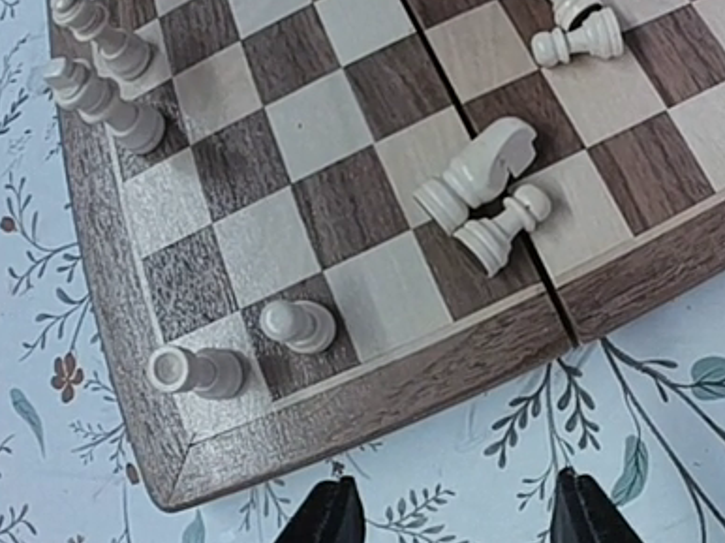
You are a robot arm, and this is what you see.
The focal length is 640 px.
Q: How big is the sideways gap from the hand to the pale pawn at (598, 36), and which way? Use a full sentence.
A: The lateral shift required before the jaws line up with the pale pawn at (598, 36) is 4.6cm to the right.
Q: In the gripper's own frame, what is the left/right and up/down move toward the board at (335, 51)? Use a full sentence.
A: The alignment correction needed for the board at (335, 51) in the gripper frame is 3.7cm to the left and 3.6cm up.
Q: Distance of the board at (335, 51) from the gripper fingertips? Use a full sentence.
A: Distance from the claw tips to the board at (335, 51) is estimated at 15.7cm.
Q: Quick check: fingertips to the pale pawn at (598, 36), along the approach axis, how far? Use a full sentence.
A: Moving straight along its axis, the tool tip reaches the level of the pale pawn at (598, 36) after 12.6cm.
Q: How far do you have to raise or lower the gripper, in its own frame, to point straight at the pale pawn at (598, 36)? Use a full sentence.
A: In end-effector coordinates, the vertical delta from the gripper's pointing axis to the pale pawn at (598, 36) is 4.6cm up.
